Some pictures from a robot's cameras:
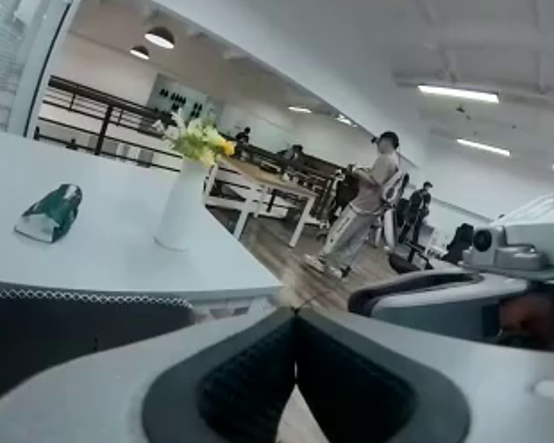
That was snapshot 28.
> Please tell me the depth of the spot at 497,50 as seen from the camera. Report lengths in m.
2.56
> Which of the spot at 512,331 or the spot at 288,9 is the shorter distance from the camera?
spot at 512,331
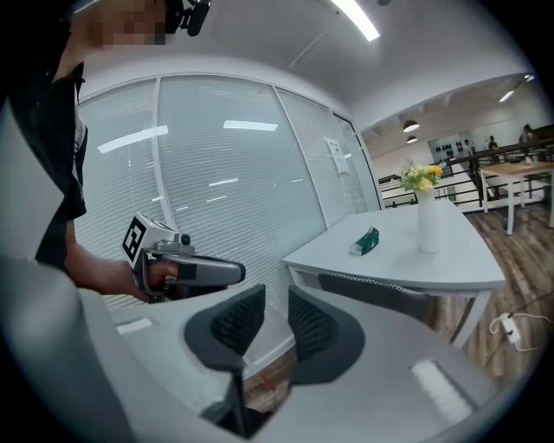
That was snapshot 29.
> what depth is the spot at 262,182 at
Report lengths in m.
0.87
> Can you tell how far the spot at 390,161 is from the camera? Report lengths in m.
3.09
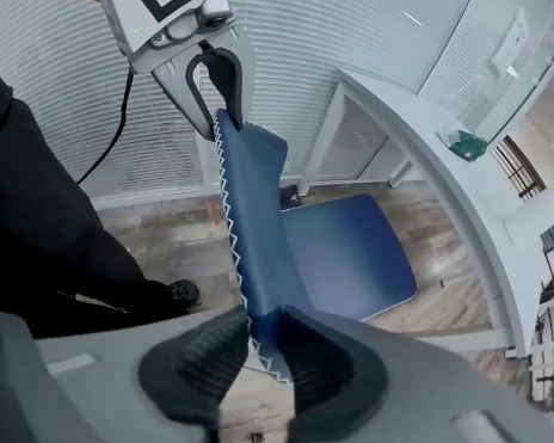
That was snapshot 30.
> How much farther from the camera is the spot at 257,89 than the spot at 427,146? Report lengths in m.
0.25
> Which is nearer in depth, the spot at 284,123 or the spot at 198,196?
spot at 284,123
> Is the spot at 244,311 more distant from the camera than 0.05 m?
yep
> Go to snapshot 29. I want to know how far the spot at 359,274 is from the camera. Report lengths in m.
0.42
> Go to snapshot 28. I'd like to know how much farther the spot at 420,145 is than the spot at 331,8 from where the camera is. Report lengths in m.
2.15
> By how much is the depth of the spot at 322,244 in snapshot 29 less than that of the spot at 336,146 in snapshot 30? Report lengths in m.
0.13
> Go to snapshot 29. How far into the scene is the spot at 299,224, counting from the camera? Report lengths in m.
1.00
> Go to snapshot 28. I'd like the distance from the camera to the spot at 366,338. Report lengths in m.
0.08
